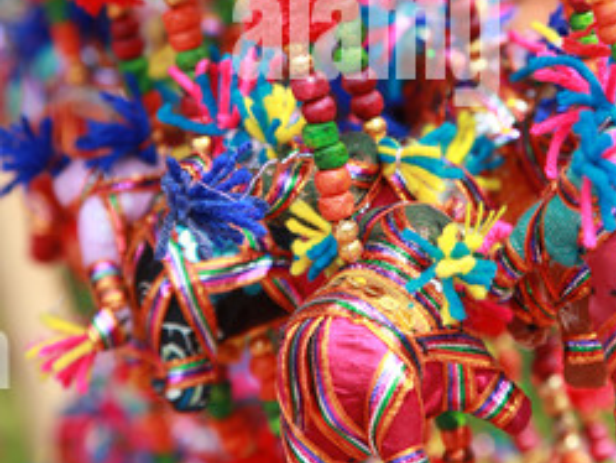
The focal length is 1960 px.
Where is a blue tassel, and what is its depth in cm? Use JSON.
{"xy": [211, 206], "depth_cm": 68.6}
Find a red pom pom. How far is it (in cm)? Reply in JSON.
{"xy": [290, 11], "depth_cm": 65.6}
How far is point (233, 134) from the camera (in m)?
0.74
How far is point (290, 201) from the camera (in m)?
0.70
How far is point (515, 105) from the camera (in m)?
0.75
